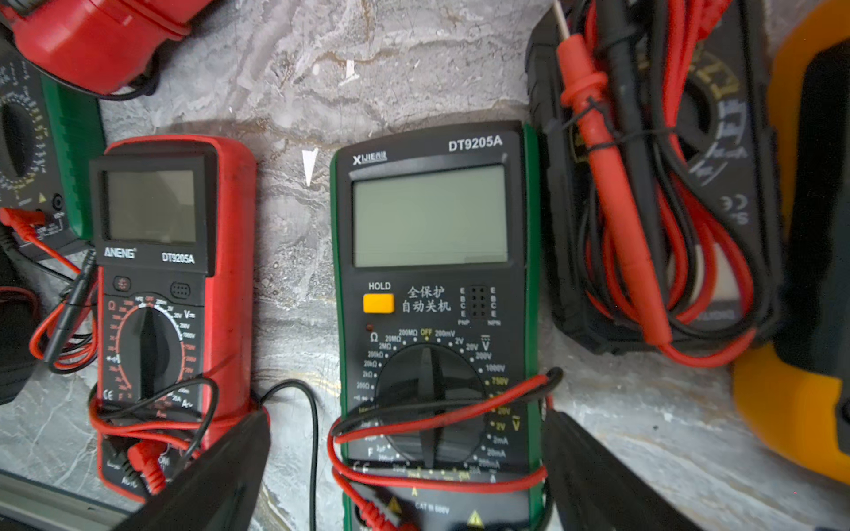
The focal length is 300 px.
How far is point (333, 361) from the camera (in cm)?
16.8
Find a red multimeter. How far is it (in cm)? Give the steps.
Location: (152, 207)
Edge pixels: (99, 292), (252, 292)
Size in the image = 252 - 99 = 153 px
Real size ≈ 8.2 cm
Depth = focal length · real size / size in the image = 300 · 8.2 / 153 = 16.1 cm
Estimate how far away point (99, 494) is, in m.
0.229
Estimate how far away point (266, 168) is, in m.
0.174
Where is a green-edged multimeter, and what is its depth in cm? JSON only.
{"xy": [430, 216], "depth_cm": 12.1}
